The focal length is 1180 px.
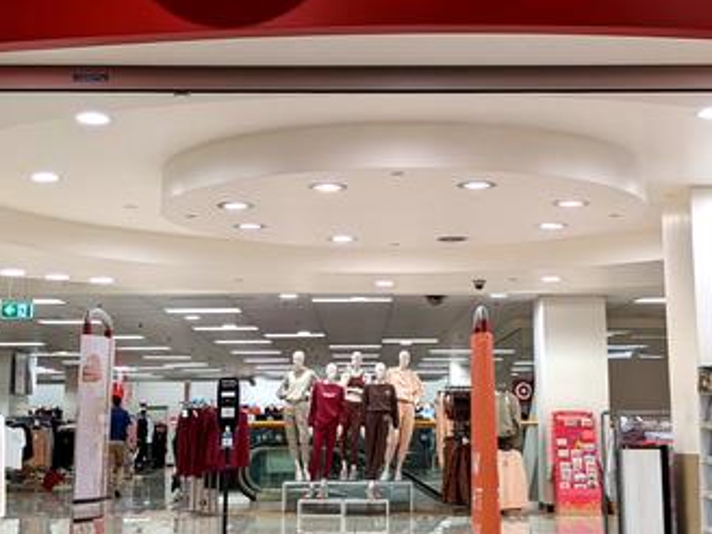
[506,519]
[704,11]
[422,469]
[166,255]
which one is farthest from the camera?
[422,469]

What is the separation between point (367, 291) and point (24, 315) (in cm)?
518

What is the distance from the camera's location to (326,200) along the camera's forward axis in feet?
33.3

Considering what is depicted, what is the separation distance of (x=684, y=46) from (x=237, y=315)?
17.3m

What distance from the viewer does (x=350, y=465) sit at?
16.8 metres

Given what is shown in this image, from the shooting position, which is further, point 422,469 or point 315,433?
point 422,469

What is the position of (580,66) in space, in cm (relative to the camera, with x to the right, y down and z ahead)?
(115, -103, 615)

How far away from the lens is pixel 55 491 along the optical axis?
2352 cm

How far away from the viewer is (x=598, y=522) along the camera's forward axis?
54.6 ft

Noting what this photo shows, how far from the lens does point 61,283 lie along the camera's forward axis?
57.2ft

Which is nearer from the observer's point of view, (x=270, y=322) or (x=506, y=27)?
(x=506, y=27)

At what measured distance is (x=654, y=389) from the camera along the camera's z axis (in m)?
29.2

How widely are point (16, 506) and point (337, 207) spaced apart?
11373 millimetres

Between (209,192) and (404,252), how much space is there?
591 cm

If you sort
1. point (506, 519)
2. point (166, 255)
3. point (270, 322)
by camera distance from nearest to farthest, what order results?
point (166, 255), point (506, 519), point (270, 322)

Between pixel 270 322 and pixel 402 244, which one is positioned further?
pixel 270 322

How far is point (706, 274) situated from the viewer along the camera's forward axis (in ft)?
32.8

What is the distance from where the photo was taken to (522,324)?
77.3ft

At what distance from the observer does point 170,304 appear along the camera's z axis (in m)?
20.2

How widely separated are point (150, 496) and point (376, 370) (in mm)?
6177

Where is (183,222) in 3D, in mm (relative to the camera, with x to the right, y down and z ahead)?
(-1617, -417, 10991)

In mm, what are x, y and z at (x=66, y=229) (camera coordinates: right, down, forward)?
(-3347, -438, 13467)

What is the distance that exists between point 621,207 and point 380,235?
2696mm
